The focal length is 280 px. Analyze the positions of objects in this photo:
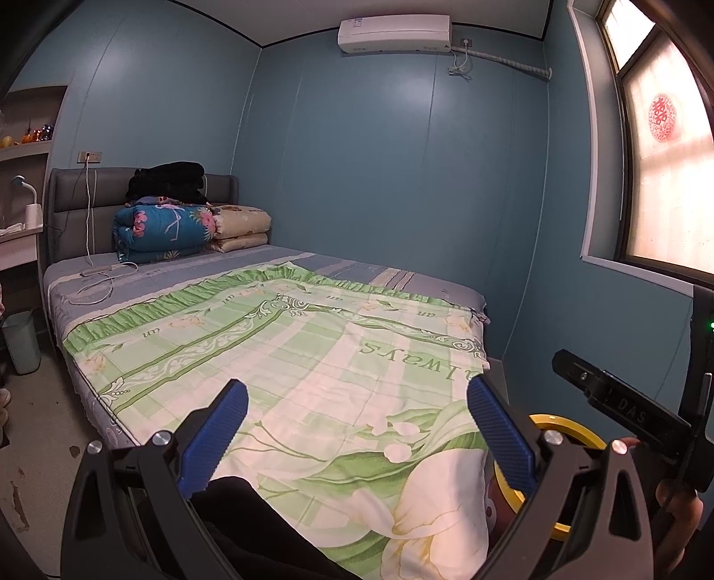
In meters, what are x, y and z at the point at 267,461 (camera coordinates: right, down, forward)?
(-0.131, 0.232, 0.340)

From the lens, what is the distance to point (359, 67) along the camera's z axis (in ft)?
5.395

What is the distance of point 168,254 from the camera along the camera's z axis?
1.364m

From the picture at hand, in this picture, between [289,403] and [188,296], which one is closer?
[289,403]

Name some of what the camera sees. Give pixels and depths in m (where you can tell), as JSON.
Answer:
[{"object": "charging cable", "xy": [111, 278]}, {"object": "green flowered quilt", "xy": [286, 357], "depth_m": 0.653}, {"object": "small pale bin", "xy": [20, 339]}]

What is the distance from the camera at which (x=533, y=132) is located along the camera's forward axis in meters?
1.333

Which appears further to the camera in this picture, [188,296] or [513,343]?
[513,343]

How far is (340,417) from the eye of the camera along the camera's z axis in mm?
475

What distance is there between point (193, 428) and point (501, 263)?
1925 mm

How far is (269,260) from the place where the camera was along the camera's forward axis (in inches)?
67.70

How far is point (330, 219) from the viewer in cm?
207.7

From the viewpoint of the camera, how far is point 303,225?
2.175m

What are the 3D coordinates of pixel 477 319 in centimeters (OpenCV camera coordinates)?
(54.4, 7.2, 115.7)

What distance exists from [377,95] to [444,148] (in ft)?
2.286

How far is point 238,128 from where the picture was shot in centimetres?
219.1

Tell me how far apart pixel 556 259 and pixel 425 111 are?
1358 mm

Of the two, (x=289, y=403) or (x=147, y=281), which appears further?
(x=147, y=281)

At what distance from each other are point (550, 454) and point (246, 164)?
111.85 inches
